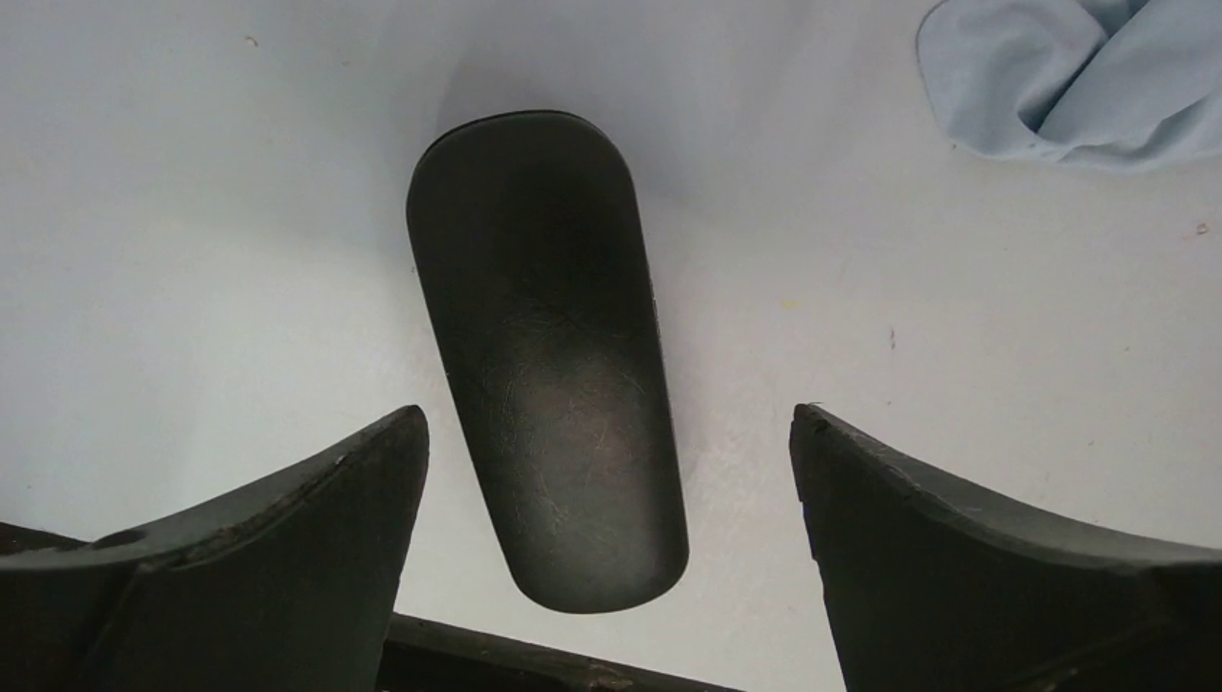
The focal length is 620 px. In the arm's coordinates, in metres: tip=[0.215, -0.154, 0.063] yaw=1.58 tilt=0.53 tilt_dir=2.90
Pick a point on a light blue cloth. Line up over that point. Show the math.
Light blue cloth: pixel (1075, 82)
Where the gripper would land: (595, 380)
Error right in the picture ≈ 0.145 m
Error up in the picture ≈ 0.078 m
Picture right, in the arm's axes = (cos(yaw), sin(yaw)) = (cos(1.58), sin(1.58)) = (-0.009, 1.000)
Picture up, in the arm's axes = (-sin(yaw), cos(yaw)) = (-1.000, -0.009)
Move = error right × picture right + error up × picture up = 0.145 × (-0.009, 1.000) + 0.078 × (-1.000, -0.009) = (-0.079, 0.144) m
Target = tip + move = (0.215, -0.154) + (-0.079, 0.144) = (0.136, -0.010) m
Length of the move = √((-0.079)² + 0.144²) = 0.164 m
Lined up before the move (within 0.02 m)? 0.164 ≥ 0.02, so no
